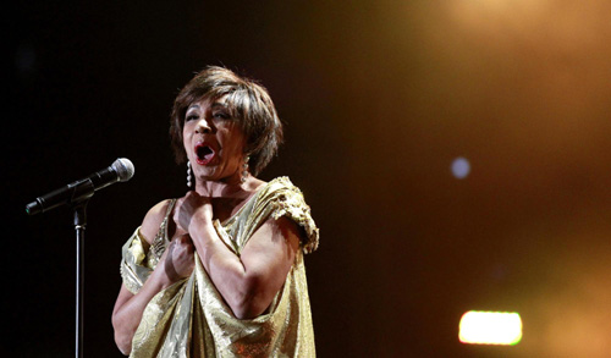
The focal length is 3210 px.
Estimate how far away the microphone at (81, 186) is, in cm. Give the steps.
Opposite edges: (28, 215), (133, 163)
Real size parallel to the image plane ≈ 21.4 cm
Apparent size = √((133 − 28)² + (215 − 163)²) = 117 px
Depth = focal length × real size ÷ apparent size = 3210 × 21.4 ÷ 117 = 587.1 cm
